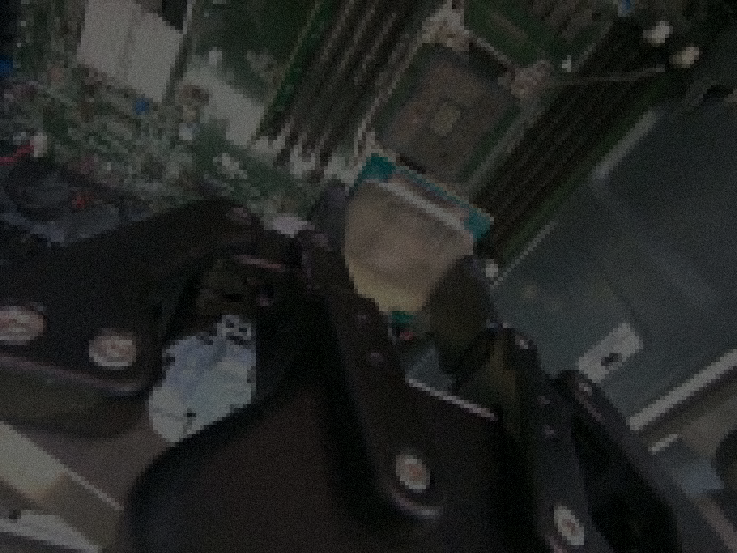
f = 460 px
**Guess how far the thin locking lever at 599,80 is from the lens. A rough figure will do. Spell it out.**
Twenty-three centimetres

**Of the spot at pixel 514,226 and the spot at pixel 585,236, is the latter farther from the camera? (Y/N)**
N

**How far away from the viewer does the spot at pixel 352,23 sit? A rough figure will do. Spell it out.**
Twenty-two centimetres

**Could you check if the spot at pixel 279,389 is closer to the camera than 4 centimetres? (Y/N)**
N

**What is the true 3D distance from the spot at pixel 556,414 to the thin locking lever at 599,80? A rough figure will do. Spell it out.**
Twenty-one centimetres

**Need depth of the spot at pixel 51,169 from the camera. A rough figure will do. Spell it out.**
Twenty-seven centimetres

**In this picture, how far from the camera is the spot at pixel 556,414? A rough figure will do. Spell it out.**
Nine centimetres

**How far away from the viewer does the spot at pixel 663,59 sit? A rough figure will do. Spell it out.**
Twenty-two centimetres

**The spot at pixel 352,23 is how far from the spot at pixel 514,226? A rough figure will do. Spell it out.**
Fifteen centimetres

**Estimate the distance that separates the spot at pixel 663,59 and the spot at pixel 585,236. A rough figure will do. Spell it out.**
Nine centimetres

